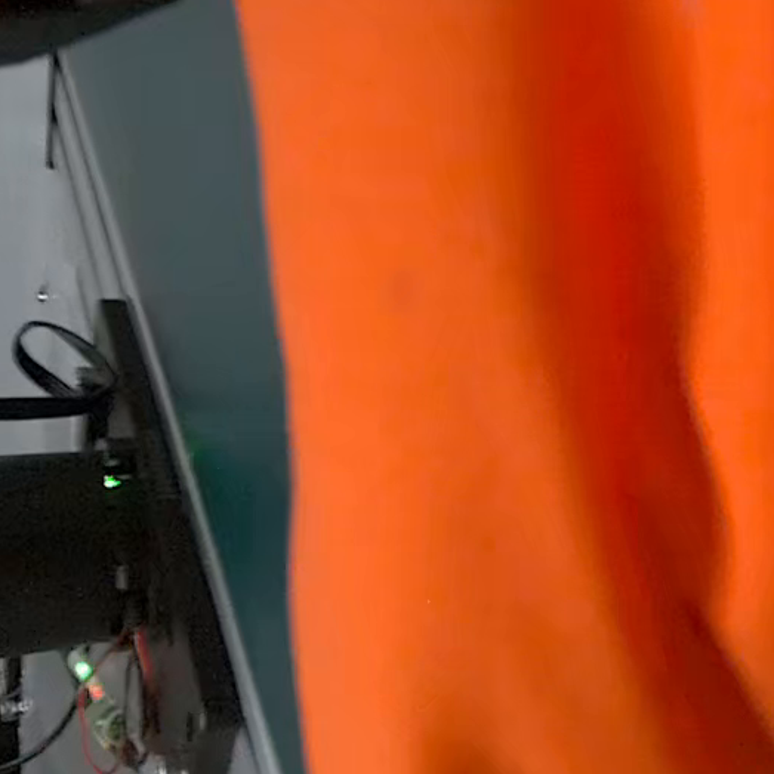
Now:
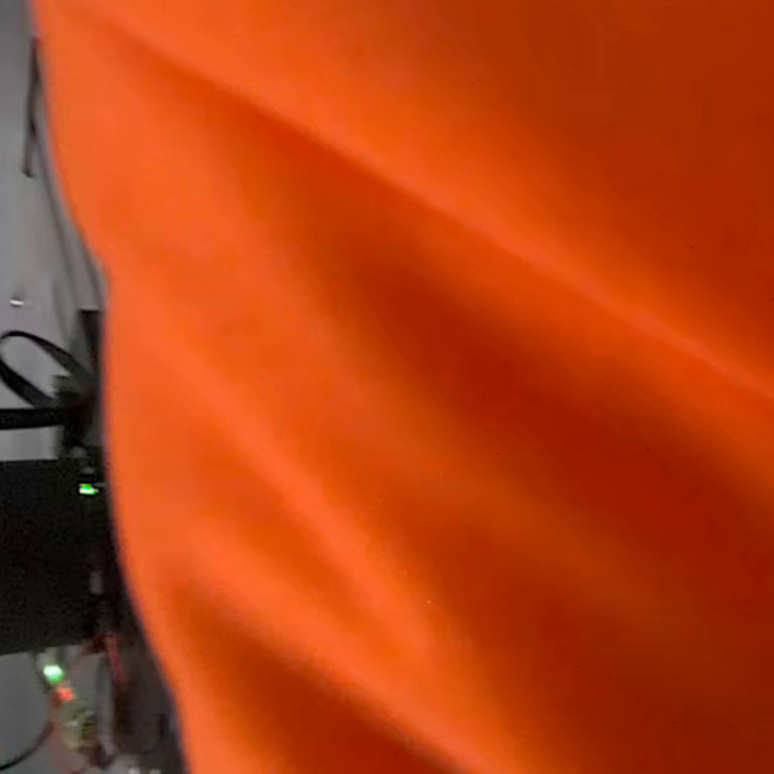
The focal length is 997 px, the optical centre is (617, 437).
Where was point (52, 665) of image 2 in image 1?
[81, 662]
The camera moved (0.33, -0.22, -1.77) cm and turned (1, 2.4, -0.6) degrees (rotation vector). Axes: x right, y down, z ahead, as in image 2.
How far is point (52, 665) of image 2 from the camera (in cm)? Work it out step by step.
Match in image 1: (81, 662)
Lens distortion: small, but non-square pixels can throw off triangulation
Estimated depth ≈ 33.4 cm
